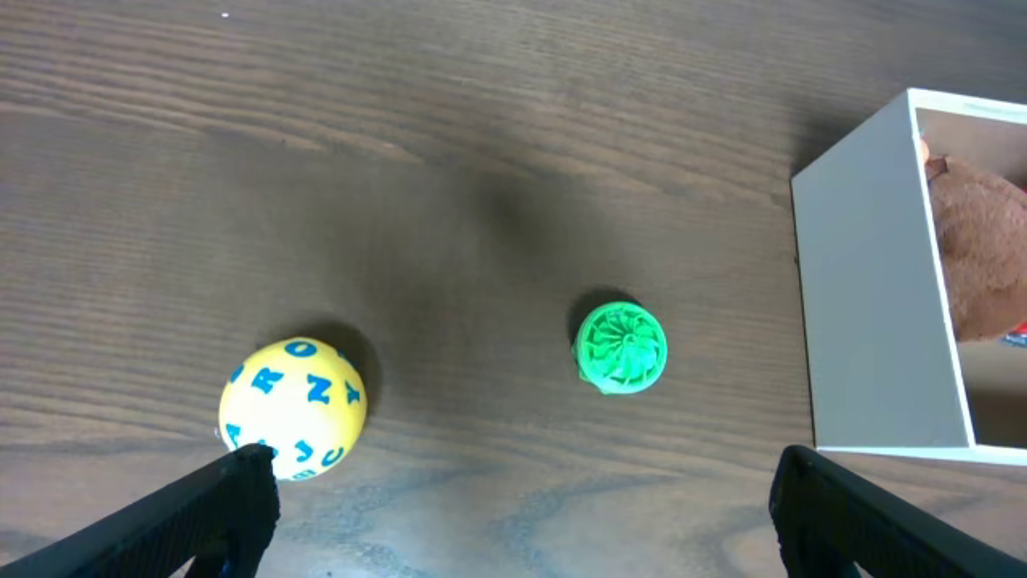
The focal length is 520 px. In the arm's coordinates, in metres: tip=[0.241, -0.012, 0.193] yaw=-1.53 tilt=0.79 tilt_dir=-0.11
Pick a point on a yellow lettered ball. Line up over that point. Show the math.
Yellow lettered ball: at (296, 408)
Where the gripper would land: (462, 466)
Offset right in the image ≈ -0.076 m
Offset up in the image ≈ 0.024 m
Image right, in the arm's axes = (cos(yaw), sin(yaw)) = (cos(-1.53), sin(-1.53)) = (0.041, -0.999)
Image up, in the arm's axes = (-sin(yaw), cos(yaw)) = (0.999, 0.041)
Move = offset right · image right + offset up · image up = -0.076 · (0.041, -0.999) + 0.024 · (0.999, 0.041) = (0.021, 0.077) m
New position = tip + move = (0.241, -0.012) + (0.021, 0.077) = (0.262, 0.065) m
Distance to move = √(0.021² + 0.077²) = 0.080 m
Lined up to begin with (within 0.02 m)? 0.080 ≥ 0.02, so no
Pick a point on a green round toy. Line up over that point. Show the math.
Green round toy: at (620, 347)
Where the gripper would land: (462, 466)
Offset right in the image ≈ 0.084 m
Offset up in the image ≈ 0.063 m
Image right, in the arm's axes = (cos(yaw), sin(yaw)) = (cos(-1.53), sin(-1.53)) = (0.041, -0.999)
Image up, in the arm's axes = (-sin(yaw), cos(yaw)) = (0.999, 0.041)
Move = offset right · image right + offset up · image up = 0.084 · (0.041, -0.999) + 0.063 · (0.999, 0.041) = (0.066, -0.081) m
New position = tip + move = (0.241, -0.012) + (0.066, -0.081) = (0.307, -0.093) m
Distance to move = √(0.066² + (-0.081)²) = 0.104 m
Lined up to begin with (within 0.02 m)? 0.104 ≥ 0.02, so no
